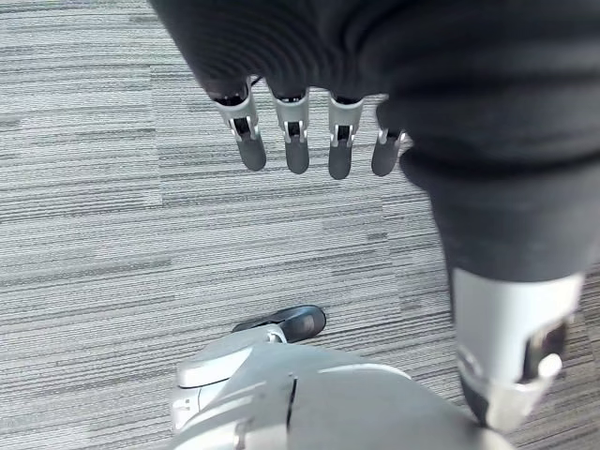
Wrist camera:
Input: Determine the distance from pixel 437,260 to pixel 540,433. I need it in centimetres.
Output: Approximately 46.5 cm
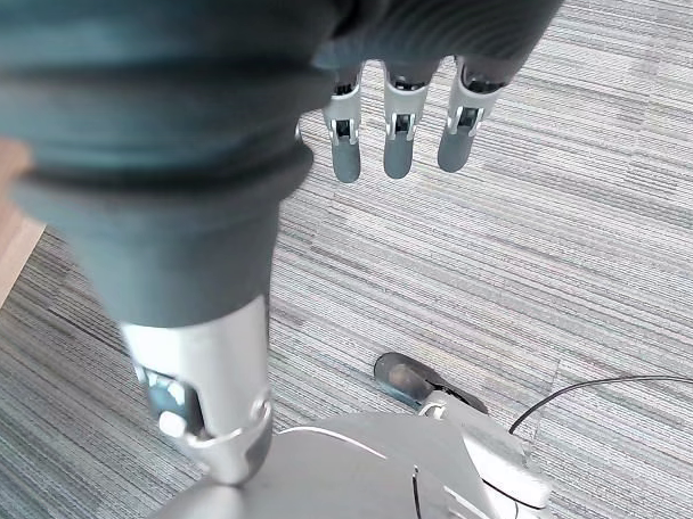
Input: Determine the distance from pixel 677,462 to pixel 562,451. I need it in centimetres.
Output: Approximately 16.0 cm
